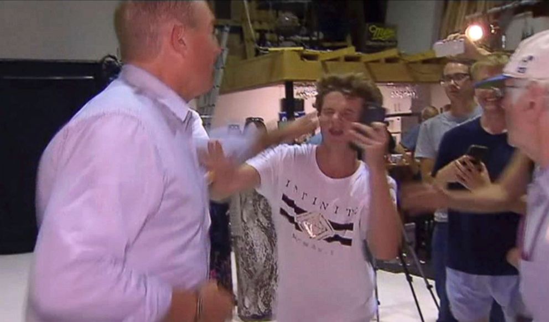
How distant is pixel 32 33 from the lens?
26.7ft

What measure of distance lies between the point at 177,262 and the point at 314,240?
2.80 ft

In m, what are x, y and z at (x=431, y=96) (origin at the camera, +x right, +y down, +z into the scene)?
(2.12, -0.87, 9.24)

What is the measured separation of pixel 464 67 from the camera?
342 cm

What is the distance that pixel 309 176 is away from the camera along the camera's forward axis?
216 centimetres

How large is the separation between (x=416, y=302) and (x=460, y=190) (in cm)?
184

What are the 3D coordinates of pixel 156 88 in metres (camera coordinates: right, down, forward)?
(-0.24, -0.15, 1.38)

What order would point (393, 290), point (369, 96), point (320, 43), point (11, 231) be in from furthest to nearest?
point (320, 43)
point (11, 231)
point (393, 290)
point (369, 96)

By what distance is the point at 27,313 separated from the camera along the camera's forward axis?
1.28 m

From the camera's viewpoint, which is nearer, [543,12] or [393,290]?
[393,290]

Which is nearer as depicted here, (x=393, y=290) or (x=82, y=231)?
(x=82, y=231)

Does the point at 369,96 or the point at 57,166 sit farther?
the point at 369,96

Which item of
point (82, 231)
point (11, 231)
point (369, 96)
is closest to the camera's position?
point (82, 231)

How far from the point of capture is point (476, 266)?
282 cm

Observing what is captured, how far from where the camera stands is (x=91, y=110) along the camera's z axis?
124 centimetres

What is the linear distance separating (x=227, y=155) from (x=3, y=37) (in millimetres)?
6566

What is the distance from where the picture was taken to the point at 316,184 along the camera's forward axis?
215 cm

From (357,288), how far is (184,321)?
902 millimetres

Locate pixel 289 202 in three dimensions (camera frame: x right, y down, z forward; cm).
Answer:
(5, 13, 217)

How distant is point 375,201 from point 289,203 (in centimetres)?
32

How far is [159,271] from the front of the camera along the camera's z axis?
1288 mm

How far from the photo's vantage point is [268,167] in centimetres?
219

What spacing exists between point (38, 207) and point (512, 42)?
5.39 metres
